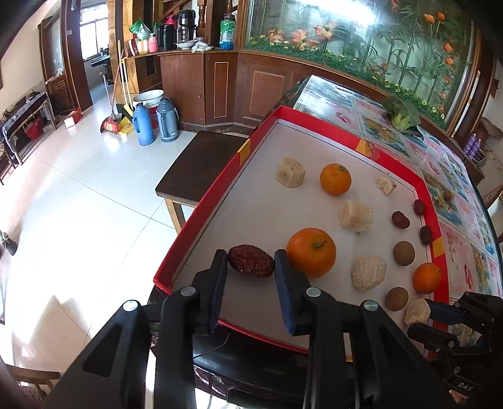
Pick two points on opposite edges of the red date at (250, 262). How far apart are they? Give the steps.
Actual size ≈ 1.8 cm
Opposite edges: (246, 274), (256, 247)
Size in the image = sqrt((256 - 246)^2 + (274 - 247)^2) = 29 px
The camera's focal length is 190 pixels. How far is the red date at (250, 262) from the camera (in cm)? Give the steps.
Depth = focal length * actual size / size in the image = 190 * 1.8 / 29 = 11.8 cm
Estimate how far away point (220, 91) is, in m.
1.244
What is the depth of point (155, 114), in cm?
128.6
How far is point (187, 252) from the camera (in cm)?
12.6
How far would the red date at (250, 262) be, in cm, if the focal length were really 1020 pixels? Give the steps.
Depth = focal length * actual size / size in the image = 1020 * 1.8 / 29 = 63.3 cm
